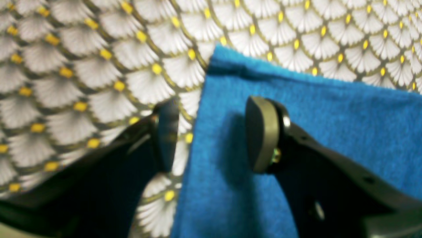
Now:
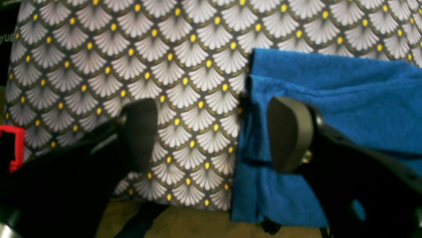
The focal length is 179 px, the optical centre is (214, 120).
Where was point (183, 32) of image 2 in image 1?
out of view
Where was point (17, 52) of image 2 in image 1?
out of view
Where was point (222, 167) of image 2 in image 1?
out of view
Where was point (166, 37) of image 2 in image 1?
out of view
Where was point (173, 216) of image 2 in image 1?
out of view
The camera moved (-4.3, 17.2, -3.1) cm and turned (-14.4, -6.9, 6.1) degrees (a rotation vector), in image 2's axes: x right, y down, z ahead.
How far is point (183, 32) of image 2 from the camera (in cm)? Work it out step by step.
In image 1: out of view, so can't triangulate
Estimated depth ≈ 16.8 cm
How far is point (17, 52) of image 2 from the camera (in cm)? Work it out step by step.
In image 1: out of view, so can't triangulate
Estimated depth ≈ 17.2 cm
